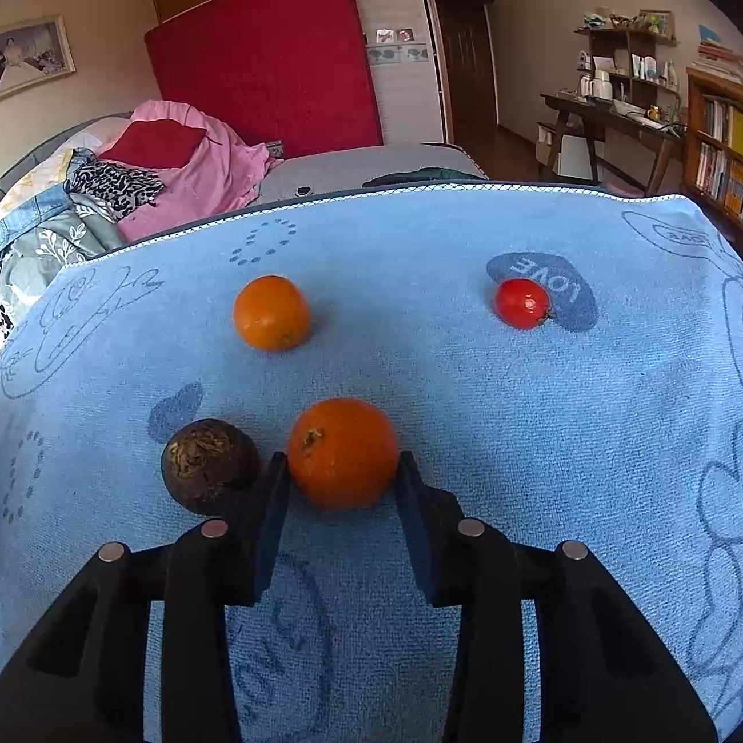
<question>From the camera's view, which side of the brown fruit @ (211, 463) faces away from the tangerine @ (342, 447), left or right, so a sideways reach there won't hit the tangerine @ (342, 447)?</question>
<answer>left</answer>
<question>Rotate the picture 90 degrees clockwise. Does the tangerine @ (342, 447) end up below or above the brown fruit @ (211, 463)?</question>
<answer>below</answer>
